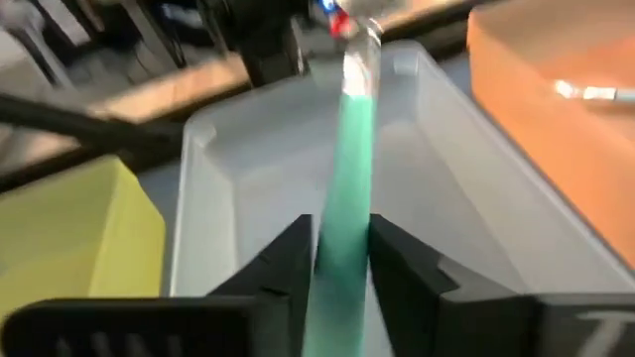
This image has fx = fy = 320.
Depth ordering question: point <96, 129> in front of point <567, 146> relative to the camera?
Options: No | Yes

No

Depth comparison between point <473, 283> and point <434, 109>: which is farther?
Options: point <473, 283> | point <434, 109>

point <434, 109>

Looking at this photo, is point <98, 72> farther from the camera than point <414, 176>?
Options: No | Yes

Yes

